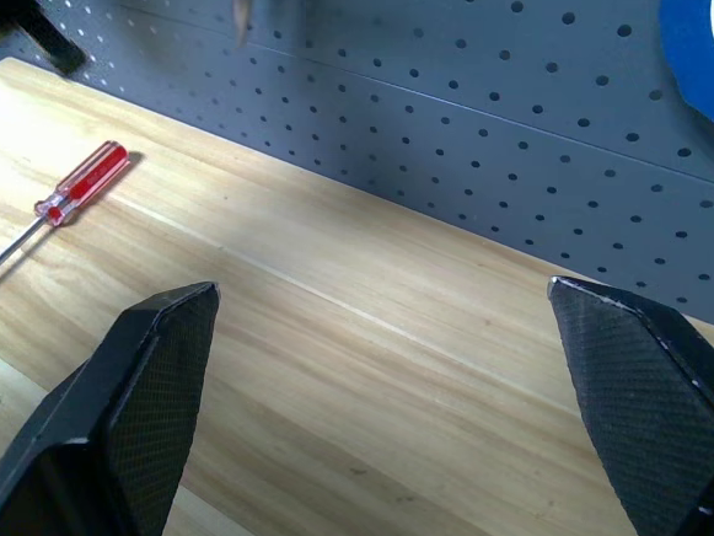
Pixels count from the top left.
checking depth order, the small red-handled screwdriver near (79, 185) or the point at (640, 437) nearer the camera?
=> point at (640, 437)
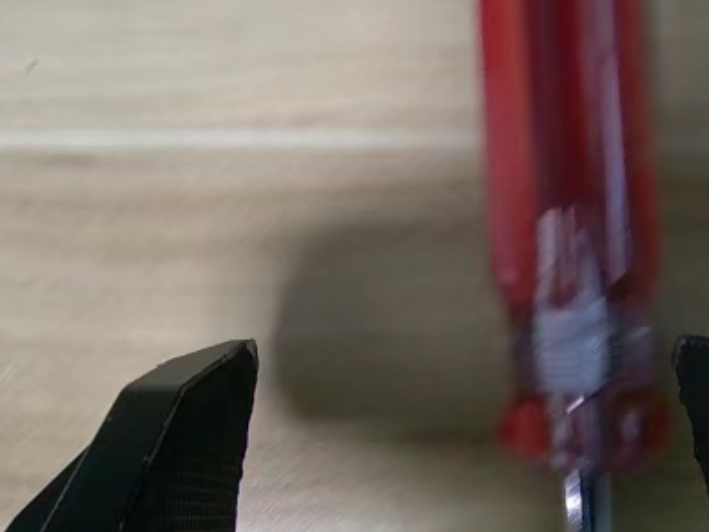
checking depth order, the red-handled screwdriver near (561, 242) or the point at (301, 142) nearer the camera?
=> red-handled screwdriver near (561, 242)
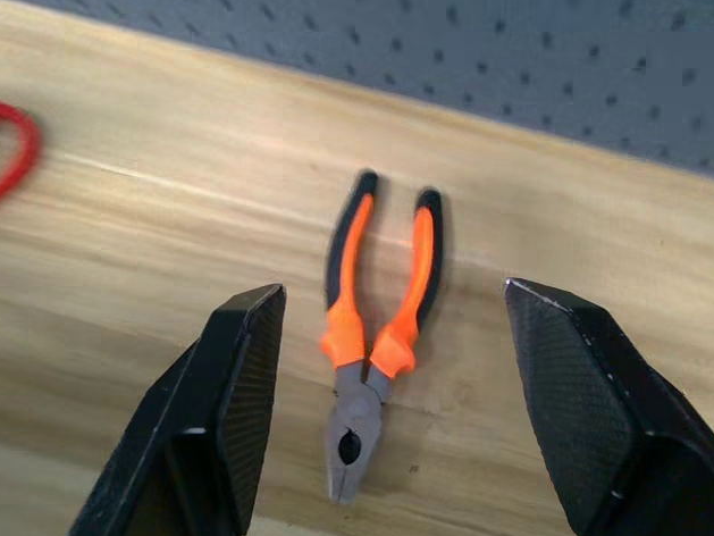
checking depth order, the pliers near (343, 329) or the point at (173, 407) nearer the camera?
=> point at (173, 407)
